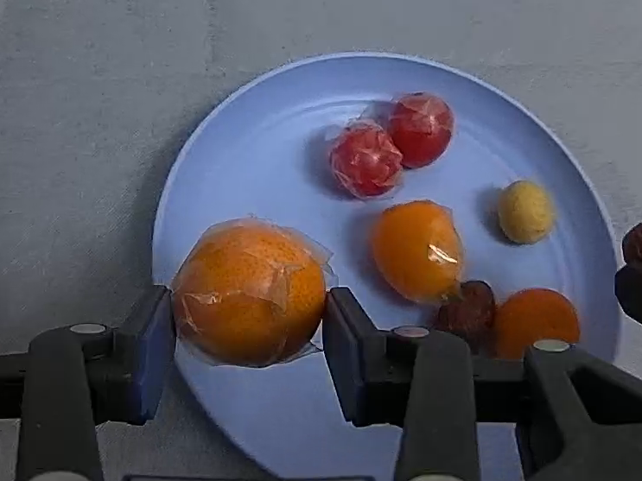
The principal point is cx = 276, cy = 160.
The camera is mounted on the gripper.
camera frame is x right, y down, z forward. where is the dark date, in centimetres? (8.6, 6.5, 23.6)
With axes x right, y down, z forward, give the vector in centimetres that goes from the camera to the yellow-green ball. (11.9, 2.8, 26.3)
